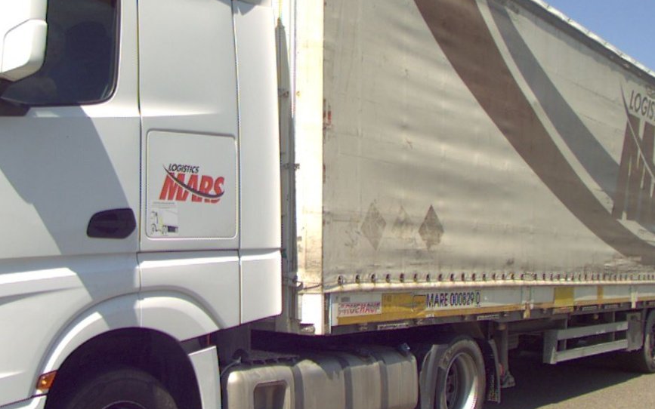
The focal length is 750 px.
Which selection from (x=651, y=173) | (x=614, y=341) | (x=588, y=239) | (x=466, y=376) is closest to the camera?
(x=466, y=376)

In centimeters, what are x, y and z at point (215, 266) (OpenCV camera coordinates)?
(-65, 35, 435)

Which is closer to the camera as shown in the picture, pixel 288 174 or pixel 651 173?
pixel 288 174

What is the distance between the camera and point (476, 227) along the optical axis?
22.5 feet

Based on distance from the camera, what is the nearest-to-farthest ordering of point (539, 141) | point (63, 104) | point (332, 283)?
1. point (63, 104)
2. point (332, 283)
3. point (539, 141)

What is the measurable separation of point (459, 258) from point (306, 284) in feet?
6.29

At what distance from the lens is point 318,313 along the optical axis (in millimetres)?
5144

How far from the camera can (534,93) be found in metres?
7.97

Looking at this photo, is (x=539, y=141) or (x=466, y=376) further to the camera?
(x=539, y=141)

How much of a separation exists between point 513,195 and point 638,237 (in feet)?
12.0

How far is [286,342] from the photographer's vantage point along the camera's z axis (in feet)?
19.7

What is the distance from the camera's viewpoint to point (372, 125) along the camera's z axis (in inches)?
220

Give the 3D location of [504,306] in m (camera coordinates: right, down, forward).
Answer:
(1.57, 0.91, 7.23)

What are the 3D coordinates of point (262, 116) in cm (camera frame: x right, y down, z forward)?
(-42, -54, 484)

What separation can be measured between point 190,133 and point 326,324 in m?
1.64

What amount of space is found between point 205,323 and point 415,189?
238 cm

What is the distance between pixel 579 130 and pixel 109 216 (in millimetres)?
6416

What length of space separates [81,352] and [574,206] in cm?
599

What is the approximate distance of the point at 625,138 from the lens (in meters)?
10.1

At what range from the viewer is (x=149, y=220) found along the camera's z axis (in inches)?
156

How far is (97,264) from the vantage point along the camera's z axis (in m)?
3.71

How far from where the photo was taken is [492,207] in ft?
23.4

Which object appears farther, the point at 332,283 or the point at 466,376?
the point at 466,376
